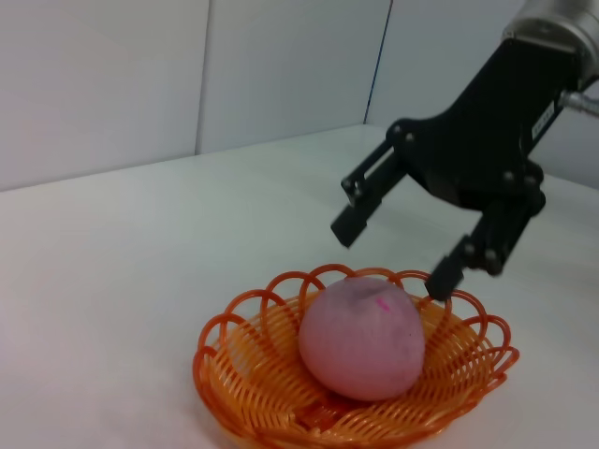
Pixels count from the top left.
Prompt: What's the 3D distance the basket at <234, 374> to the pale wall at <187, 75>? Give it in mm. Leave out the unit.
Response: 368

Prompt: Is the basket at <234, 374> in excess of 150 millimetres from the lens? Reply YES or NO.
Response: YES.

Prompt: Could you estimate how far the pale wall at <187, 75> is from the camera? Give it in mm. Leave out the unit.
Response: 550

